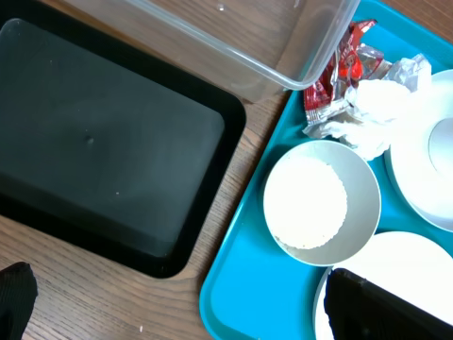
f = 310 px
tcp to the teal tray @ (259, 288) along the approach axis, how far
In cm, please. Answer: 17 centimeters
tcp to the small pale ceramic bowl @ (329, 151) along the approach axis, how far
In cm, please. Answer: 22 centimeters
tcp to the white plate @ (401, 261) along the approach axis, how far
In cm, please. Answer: 19 centimeters
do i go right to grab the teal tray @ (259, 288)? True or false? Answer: True
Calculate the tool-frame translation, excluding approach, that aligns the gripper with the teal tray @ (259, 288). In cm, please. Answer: 8 centimeters right / 19 centimeters down
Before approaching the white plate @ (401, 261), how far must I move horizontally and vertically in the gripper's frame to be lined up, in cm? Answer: 25 centimeters right / 17 centimeters down
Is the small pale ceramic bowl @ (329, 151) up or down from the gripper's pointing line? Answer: Down
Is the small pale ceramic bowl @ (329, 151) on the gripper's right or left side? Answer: Right
